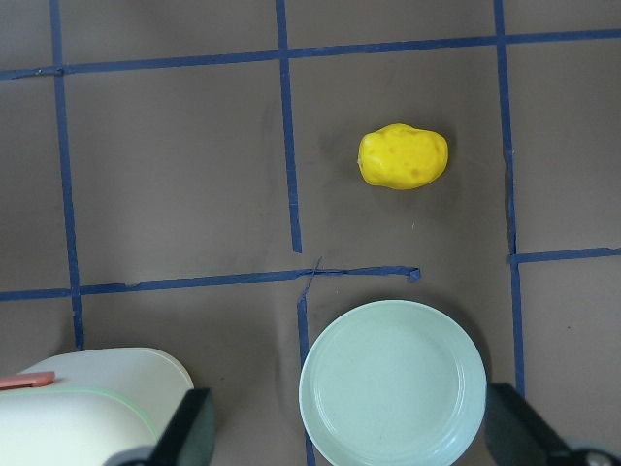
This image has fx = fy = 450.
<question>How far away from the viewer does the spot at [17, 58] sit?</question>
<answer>Roughly 478 mm.</answer>
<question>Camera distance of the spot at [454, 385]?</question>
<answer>It's 485 mm away.</answer>
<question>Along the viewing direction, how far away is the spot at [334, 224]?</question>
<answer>It's about 488 mm away.</answer>
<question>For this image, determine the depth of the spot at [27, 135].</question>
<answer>Estimated at 481 mm.</answer>
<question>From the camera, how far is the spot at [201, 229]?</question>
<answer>About 487 mm.</answer>
